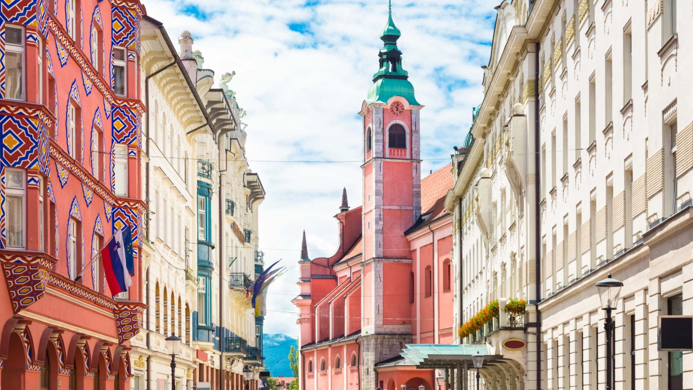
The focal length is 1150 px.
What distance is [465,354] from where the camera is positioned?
41406 mm

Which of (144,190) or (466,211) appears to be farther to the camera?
(466,211)

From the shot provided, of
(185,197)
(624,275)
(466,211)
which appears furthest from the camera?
(466,211)

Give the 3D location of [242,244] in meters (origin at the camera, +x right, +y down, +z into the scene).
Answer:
(-6.39, 3.01, 70.62)

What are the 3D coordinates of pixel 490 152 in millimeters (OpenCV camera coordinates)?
(6080, -1798, 48656)

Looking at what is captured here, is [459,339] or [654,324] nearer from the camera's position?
[654,324]

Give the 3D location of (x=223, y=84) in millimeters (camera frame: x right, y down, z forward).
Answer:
(-6897, -6192, 64688)

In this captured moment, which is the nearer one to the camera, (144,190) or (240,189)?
(144,190)

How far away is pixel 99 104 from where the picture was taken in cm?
2870

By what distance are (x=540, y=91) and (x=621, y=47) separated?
37.8 ft

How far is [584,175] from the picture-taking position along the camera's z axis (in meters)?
27.6

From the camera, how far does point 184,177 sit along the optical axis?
4666cm

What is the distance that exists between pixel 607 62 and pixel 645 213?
198 inches

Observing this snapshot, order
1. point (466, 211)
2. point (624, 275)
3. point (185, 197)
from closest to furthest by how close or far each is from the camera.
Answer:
point (624, 275)
point (185, 197)
point (466, 211)

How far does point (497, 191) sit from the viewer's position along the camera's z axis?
4500 cm

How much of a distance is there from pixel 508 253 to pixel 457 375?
8.47 meters

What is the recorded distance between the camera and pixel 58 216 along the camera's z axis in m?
23.6

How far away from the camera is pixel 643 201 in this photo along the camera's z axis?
21172 mm

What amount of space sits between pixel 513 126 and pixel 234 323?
33.2 meters

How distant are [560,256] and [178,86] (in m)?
17.3

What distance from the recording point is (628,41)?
2312cm

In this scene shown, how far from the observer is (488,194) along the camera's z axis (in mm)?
47000

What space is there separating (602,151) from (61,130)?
38.3 feet
